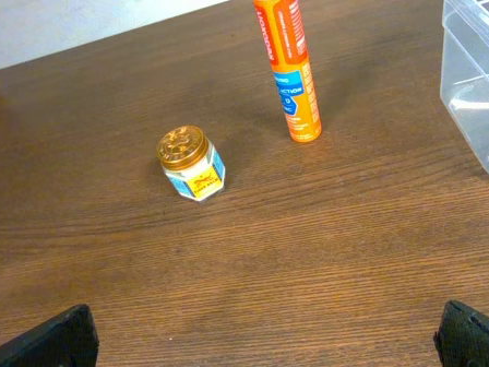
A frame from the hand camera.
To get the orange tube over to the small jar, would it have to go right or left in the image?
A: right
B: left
B
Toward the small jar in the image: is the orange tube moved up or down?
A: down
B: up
A
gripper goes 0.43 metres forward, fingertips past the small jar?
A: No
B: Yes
B
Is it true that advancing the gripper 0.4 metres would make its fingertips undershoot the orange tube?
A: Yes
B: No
B
